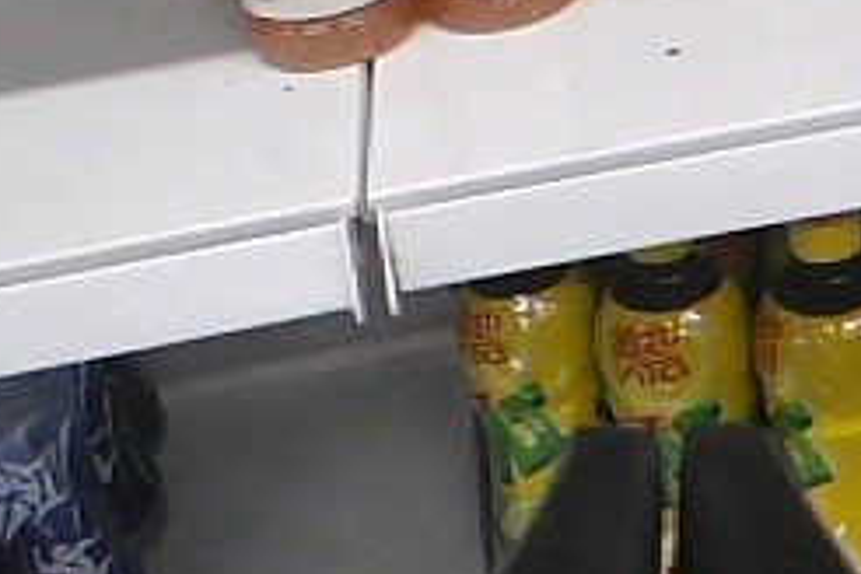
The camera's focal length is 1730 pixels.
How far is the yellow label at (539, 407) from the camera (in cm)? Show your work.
Actual size ≈ 5.1 cm
Endpoints: (482, 417), (596, 398)
Size in pixels = √((596 - 482)² + (417 - 398)²) = 116 px
Distance from the camera = focal length × actual size / size in pixels = 1730 × 5.1 / 116 = 76.1 cm
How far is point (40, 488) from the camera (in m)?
0.767
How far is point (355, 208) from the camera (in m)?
0.563
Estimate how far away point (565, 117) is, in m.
0.596
